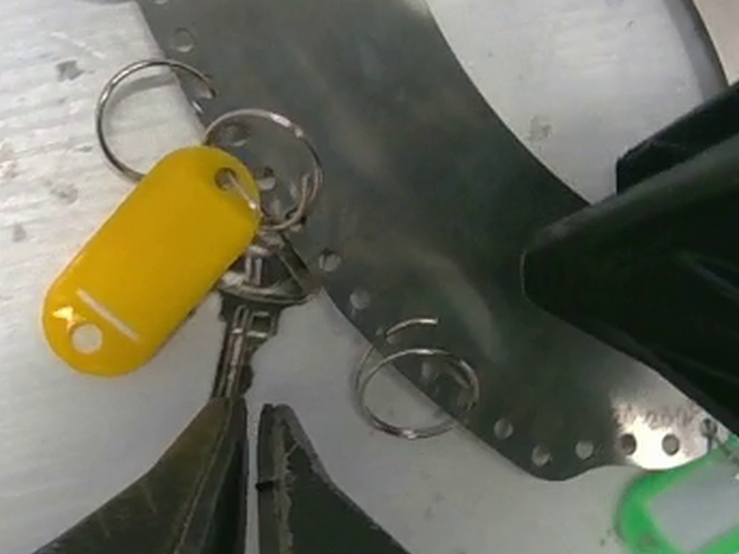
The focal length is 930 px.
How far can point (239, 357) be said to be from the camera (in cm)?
17.6

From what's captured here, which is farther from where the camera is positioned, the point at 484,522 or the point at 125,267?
the point at 484,522

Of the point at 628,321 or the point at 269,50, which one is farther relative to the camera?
the point at 269,50

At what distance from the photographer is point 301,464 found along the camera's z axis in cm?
11.1

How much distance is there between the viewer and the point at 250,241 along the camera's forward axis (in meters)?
0.173

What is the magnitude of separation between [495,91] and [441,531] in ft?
0.295

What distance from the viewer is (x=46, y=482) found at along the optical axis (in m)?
0.167

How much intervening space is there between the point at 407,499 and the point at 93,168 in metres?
0.089

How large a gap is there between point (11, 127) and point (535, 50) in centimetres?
10.5

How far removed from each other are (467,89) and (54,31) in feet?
0.264

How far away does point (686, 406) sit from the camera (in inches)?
7.95

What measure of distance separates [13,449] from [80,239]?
1.61 inches

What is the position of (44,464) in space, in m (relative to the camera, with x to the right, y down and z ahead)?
(-0.061, 0.035, 0.167)

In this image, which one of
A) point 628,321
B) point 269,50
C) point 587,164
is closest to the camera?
point 628,321

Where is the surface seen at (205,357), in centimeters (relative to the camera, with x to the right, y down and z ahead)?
(-3.2, 1.5, 17.6)

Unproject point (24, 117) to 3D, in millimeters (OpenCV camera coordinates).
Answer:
(-63, -29, 167)

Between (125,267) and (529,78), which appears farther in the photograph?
(529,78)

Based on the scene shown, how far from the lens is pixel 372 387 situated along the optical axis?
0.608 ft

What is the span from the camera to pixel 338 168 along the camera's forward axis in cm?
18.1

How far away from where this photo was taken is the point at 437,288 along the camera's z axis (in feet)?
0.608

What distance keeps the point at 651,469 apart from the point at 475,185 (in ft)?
0.237

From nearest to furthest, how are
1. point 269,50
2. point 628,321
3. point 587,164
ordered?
point 628,321 → point 269,50 → point 587,164

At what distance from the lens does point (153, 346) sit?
0.550 ft
